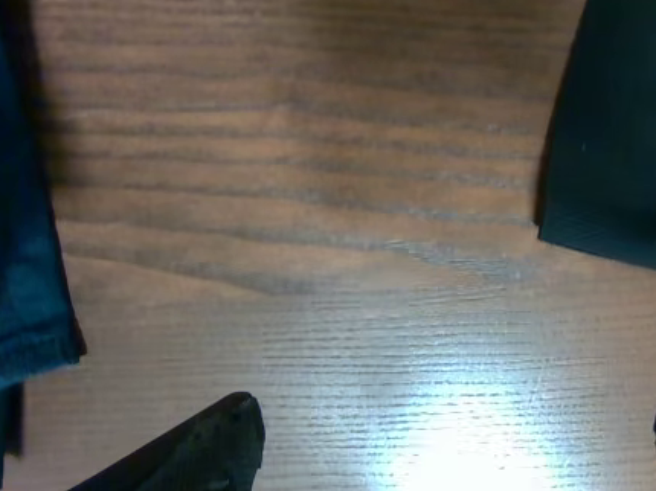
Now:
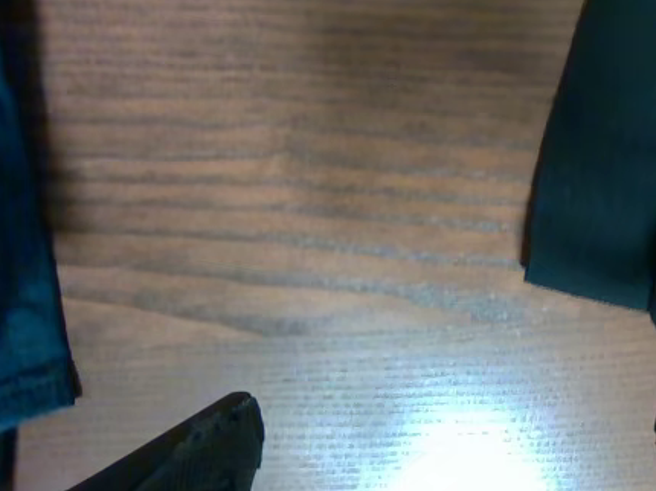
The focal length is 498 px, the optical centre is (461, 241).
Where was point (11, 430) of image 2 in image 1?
[16, 386]
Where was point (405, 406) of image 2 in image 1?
[414, 366]
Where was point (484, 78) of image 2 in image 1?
[498, 24]
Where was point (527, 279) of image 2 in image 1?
[540, 238]
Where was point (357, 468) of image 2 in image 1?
[366, 429]
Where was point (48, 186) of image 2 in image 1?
[44, 139]
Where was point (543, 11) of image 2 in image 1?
out of view
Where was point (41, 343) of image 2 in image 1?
[43, 299]
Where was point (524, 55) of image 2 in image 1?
[540, 0]
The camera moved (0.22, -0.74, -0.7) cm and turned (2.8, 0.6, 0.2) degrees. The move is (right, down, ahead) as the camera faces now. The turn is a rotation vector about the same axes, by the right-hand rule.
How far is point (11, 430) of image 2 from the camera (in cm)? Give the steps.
Same point in image 1: (16, 386)
Lens distortion: too large to triangulate
Estimated depth ~ 19.0 cm
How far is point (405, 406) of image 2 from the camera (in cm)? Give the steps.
Same point in image 1: (414, 366)
Lens distortion: small
Without the rotation = (414, 366) rotated by (-2.8, -0.6, -0.2) degrees = (409, 393)
Parallax in y = 393 - 406 = -13 px
Pixels from centre = 393 - 241 = 152 px
Depth = (focal length * move down - pixels from centre * move ahead) / parallax = (498 * (-0.74) - 152 * (-0.7)) / (-13) = (-368.52 - (-106.4)) / (-13) = -262.12 / (-13) = 20.2 cm
